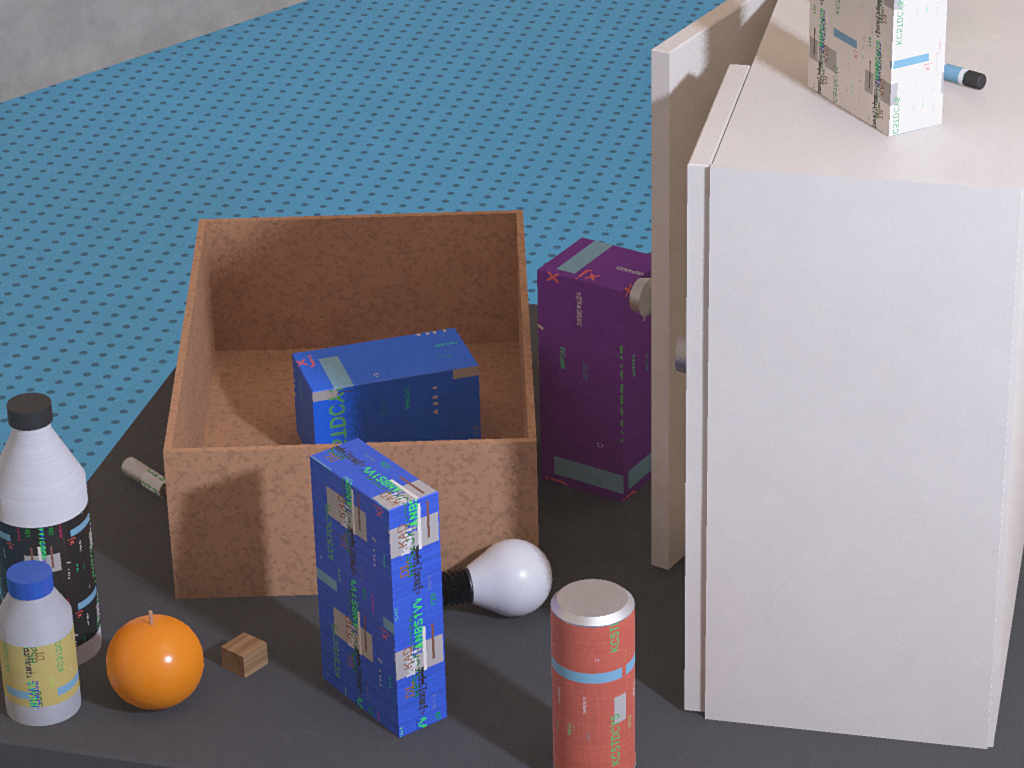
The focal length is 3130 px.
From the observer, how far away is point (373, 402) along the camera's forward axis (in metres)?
2.373

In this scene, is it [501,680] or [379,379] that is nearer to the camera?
[501,680]

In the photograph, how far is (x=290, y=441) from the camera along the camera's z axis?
2.429m

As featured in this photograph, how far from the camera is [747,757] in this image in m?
2.049

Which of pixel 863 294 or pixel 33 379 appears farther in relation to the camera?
pixel 33 379

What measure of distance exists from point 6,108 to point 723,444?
11.046 feet

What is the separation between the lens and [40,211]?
4816mm

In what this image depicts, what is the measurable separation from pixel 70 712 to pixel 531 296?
8.085ft

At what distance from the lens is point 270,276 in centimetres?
253.3

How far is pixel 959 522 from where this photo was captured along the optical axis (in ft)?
6.484

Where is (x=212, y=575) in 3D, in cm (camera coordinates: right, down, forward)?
(-21.3, 13.6, 222.8)

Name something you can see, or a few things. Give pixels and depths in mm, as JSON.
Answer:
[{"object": "bottle", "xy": [37, 648], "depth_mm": 2070}, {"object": "can", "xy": [593, 675], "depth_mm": 1971}]

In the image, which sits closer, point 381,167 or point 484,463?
point 484,463

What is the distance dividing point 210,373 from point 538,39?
2949mm

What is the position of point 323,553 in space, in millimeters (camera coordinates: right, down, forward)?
(-125, 113, 2085)

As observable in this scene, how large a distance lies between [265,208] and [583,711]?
2895mm

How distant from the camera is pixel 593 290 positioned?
7.448 feet

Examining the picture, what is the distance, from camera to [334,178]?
490.0 centimetres
